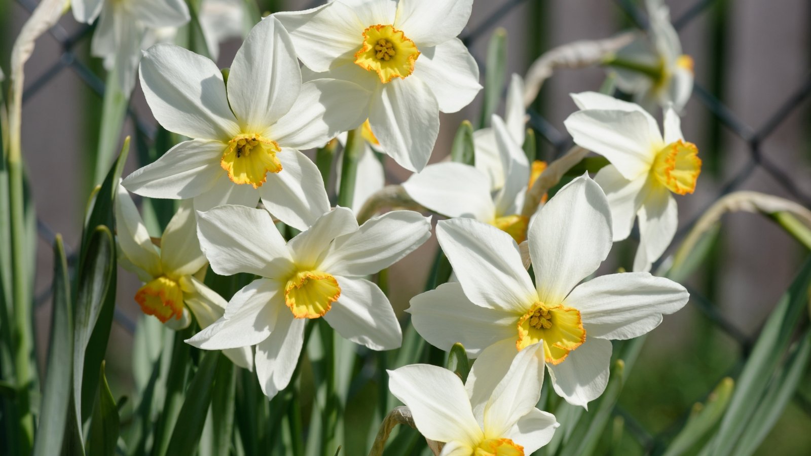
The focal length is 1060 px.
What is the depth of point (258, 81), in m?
0.269
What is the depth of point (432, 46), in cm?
28.6
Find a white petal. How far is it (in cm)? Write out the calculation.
Pixel: (570, 238)
Edges: (546, 303), (591, 180)
Apparent size = √((591 − 546)² + (303 − 180)²) = 131 px
True size ≈ 3.4 cm
Depth = focal length × true size / apparent size = 1060 × 3.4 / 131 = 27.5 cm
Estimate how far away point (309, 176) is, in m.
0.276
